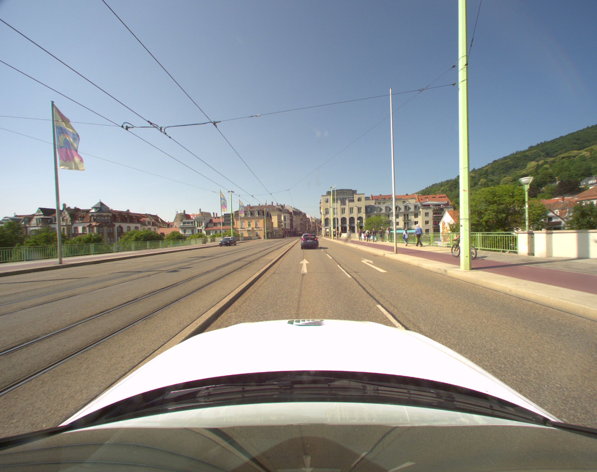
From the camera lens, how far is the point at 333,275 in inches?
320

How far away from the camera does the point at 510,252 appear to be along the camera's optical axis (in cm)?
1090

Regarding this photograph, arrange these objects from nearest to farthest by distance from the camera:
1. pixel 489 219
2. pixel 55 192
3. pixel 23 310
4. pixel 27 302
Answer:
pixel 23 310, pixel 27 302, pixel 55 192, pixel 489 219

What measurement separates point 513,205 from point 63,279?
53549 mm

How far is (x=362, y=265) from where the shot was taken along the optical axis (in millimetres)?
10295

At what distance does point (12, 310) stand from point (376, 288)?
8303mm

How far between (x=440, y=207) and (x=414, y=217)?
8741 millimetres

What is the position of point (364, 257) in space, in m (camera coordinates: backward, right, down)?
(-14.04, 3.85, 1.38)

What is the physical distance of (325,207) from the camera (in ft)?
259

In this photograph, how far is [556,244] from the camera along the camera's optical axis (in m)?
9.10

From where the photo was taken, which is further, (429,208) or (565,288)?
(429,208)

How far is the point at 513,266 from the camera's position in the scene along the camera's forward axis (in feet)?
24.6

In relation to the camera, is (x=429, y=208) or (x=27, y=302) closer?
(x=27, y=302)

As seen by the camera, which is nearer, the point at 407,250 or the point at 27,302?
the point at 27,302

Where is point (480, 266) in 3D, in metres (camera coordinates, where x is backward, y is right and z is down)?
(-7.98, 6.34, 1.12)

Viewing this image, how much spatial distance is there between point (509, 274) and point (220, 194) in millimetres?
41296

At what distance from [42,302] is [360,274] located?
8.69 metres

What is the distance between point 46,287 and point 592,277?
1505 cm

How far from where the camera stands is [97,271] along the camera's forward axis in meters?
11.2

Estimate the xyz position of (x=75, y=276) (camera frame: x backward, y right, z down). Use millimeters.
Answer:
(-9902, -10061, 1816)

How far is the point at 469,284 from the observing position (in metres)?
6.29

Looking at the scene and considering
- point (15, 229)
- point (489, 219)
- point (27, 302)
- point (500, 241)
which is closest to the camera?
point (27, 302)

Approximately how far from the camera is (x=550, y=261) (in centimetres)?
806
